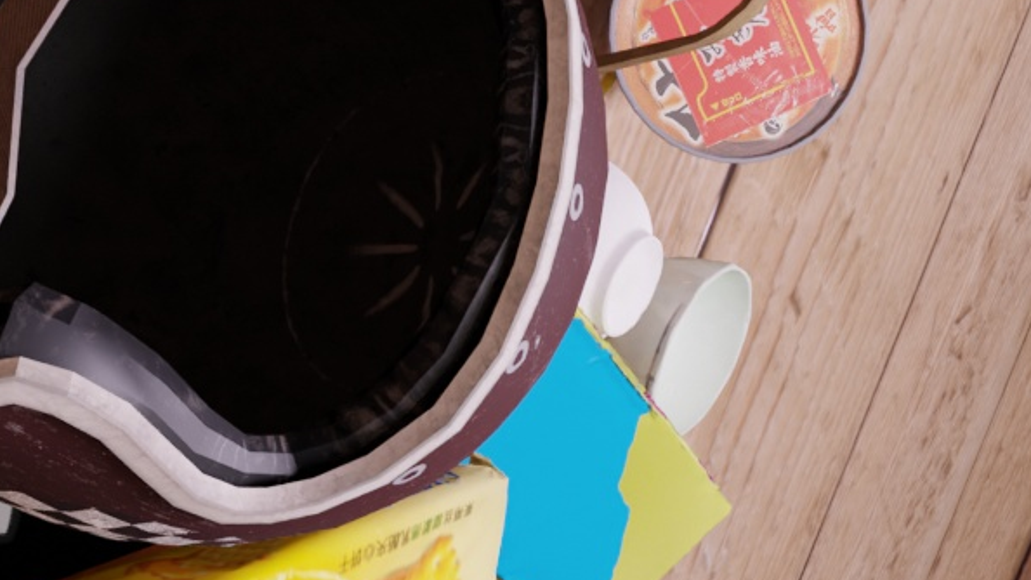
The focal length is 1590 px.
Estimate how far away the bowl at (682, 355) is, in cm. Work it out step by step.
Opposite edges: (745, 270), (653, 406)
Actual size ≈ 10.1 cm
Size in the image = √((745 - 653)² + (406 - 270)²) = 164 px
Distance from the camera = focal length × actual size / size in the image = 1590 × 10.1 / 164 = 97.9 cm
